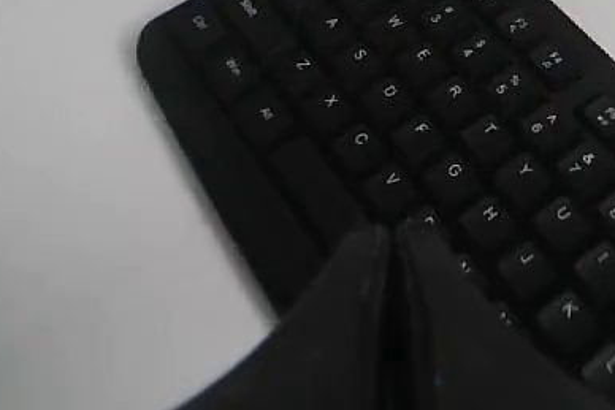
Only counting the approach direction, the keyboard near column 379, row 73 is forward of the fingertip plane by 6.7 in.
